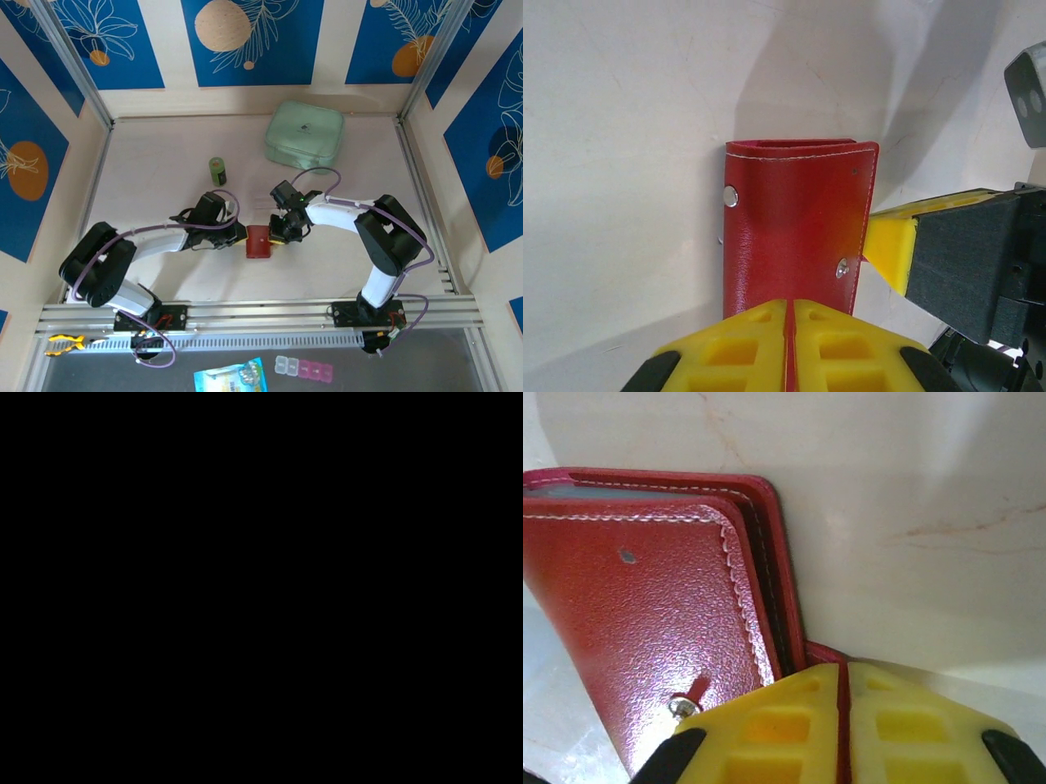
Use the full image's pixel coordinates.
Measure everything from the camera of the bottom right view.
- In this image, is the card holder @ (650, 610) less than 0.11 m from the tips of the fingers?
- Yep.
